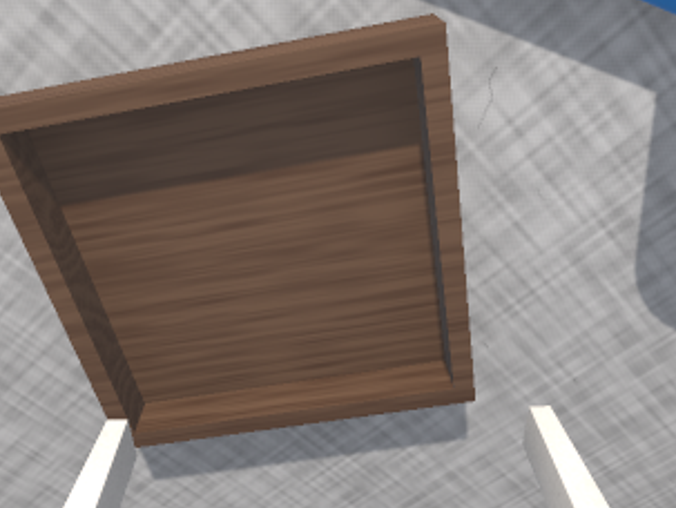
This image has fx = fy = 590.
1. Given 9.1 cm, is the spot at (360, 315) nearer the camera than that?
no
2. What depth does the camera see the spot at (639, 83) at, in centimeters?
17.7 cm
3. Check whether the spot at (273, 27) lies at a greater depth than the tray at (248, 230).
no
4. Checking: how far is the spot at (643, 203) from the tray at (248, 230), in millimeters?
132 mm
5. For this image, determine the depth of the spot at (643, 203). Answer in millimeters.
197 mm
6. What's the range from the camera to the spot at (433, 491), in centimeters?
26.5 cm
